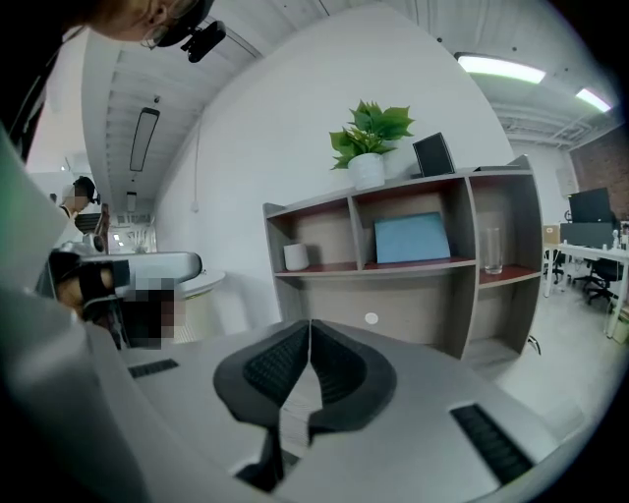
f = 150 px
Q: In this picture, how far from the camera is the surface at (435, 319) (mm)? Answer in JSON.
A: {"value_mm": 405}
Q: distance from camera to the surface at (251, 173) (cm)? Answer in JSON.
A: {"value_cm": 73.3}
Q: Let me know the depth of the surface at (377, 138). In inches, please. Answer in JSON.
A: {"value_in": 13.6}
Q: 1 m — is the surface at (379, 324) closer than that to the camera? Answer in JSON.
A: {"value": true}
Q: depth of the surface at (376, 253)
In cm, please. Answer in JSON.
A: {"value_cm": 43.7}
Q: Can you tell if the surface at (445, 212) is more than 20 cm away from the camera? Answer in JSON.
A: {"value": true}
